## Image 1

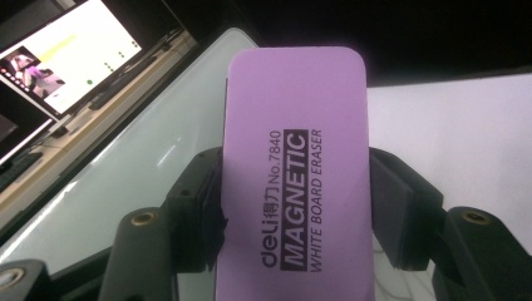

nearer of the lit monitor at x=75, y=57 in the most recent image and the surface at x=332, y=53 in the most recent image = the surface at x=332, y=53 in the most recent image
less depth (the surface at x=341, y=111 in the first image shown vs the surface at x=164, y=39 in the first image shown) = the surface at x=341, y=111 in the first image shown
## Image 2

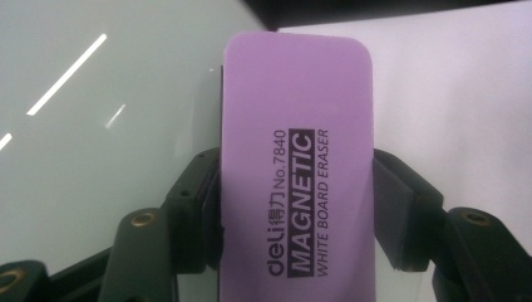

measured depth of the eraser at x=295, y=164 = 7.8 cm
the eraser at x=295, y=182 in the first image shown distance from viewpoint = 7.9 cm
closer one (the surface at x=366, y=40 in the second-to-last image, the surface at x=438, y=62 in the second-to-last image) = the surface at x=438, y=62 in the second-to-last image
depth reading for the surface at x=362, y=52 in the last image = 8.3 cm
